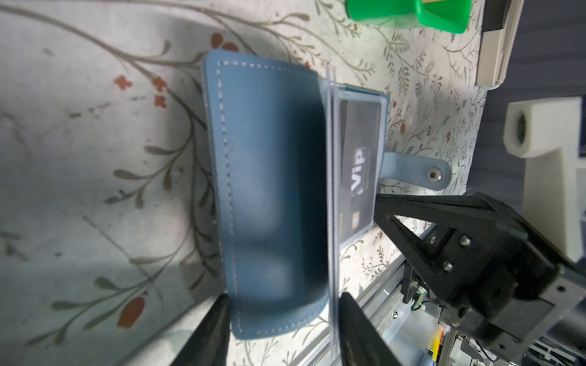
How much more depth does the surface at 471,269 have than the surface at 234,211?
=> around 3.1 in
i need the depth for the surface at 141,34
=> around 2.6 in
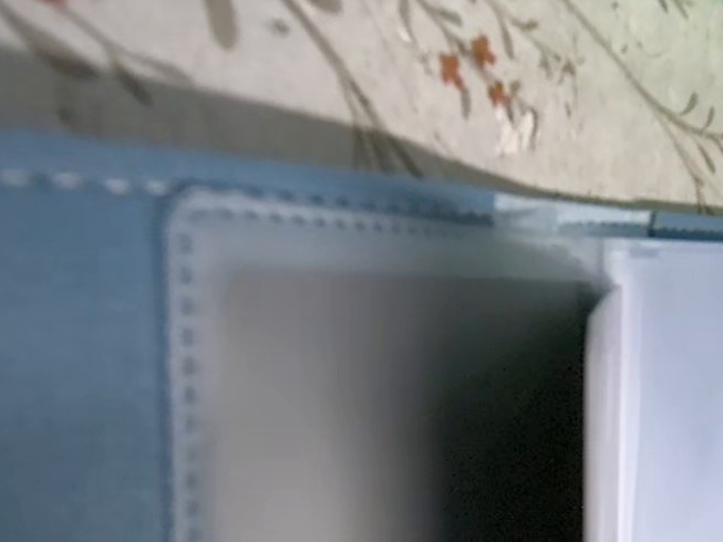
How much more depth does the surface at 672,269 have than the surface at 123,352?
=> around 1.8 in
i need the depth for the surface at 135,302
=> around 2.6 in
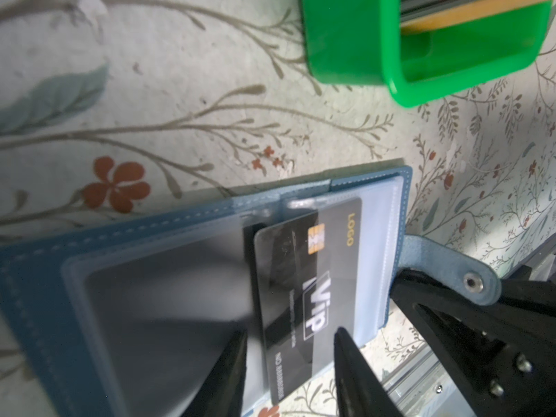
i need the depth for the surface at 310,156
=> around 3.8 in
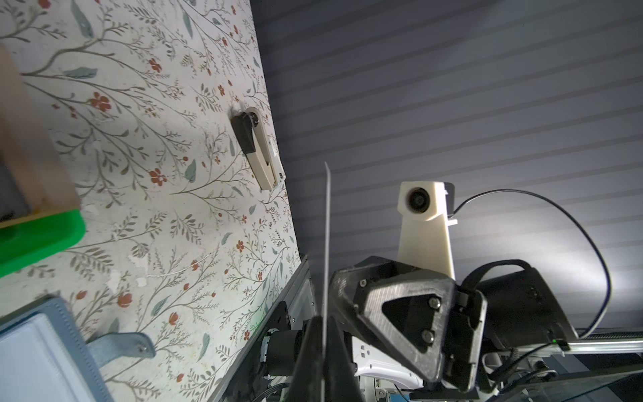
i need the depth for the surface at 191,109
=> around 12.2 in
